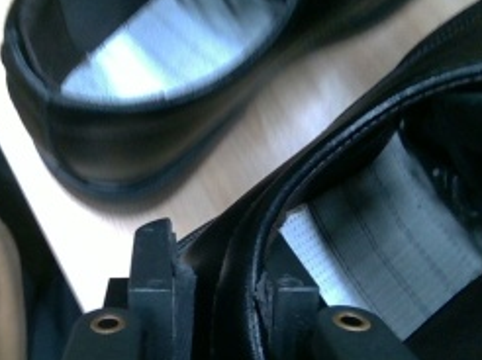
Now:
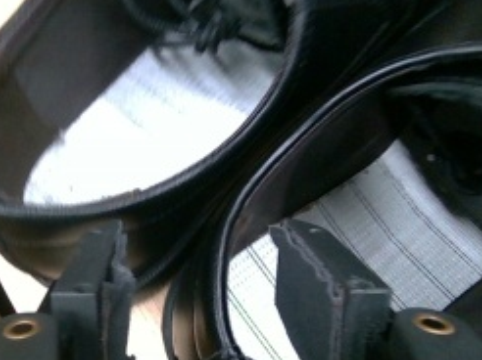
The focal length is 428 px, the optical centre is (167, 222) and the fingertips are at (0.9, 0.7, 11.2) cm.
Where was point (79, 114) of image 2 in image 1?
[103, 39]
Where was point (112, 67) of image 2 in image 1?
[136, 0]
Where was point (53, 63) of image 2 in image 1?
out of view
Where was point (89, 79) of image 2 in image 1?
[115, 8]
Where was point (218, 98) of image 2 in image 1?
[226, 37]
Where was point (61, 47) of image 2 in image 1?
out of view
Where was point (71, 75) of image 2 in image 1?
[102, 3]
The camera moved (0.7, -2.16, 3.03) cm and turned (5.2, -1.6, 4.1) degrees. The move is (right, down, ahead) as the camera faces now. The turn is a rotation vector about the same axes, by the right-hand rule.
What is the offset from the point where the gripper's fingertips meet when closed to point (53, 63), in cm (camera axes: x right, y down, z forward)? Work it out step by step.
Match in image 1: out of view, so can't triangulate
Depth by eye: about 15.7 cm
Right of the camera = (x - centre x) * depth / focal length = (53 - 167) * 15.7 / 428 = -4.2 cm
Down from the camera = (y - centre y) * depth / focal length = (63 - 222) * 15.7 / 428 = -5.8 cm
Offset = (right, down, depth) - fingertips = (-4.2, -5.8, 15.7) - (0.9, 0.7, 11.2) = (-5.1, -6.5, 4.5) cm
Is that point where the fingertips would close? no
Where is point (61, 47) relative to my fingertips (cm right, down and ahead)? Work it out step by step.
Match in image 1: out of view, so can't triangulate
Depth by eye: about 15.5 cm
Right of the camera = (x - centre x) * depth / focal length = (61 - 167) * 15.5 / 428 = -3.8 cm
Down from the camera = (y - centre y) * depth / focal length = (47 - 222) * 15.5 / 428 = -6.3 cm
Offset = (right, down, depth) - fingertips = (-3.8, -6.3, 15.5) - (0.9, 0.7, 11.2) = (-4.7, -7.0, 4.3) cm
Is that point where the fingertips would close? no
